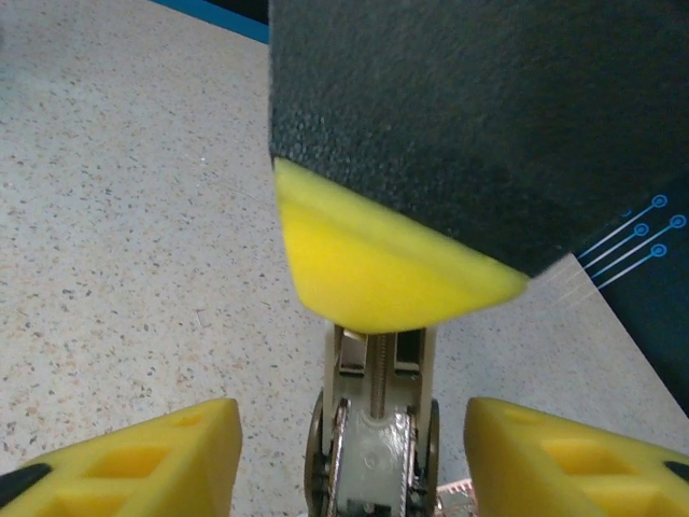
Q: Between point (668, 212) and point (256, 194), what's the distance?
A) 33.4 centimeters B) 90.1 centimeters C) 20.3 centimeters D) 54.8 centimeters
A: D) 54.8 centimeters
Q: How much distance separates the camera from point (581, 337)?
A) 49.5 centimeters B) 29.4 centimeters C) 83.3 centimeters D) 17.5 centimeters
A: A) 49.5 centimeters
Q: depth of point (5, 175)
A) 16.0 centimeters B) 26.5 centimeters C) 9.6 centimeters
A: B) 26.5 centimeters
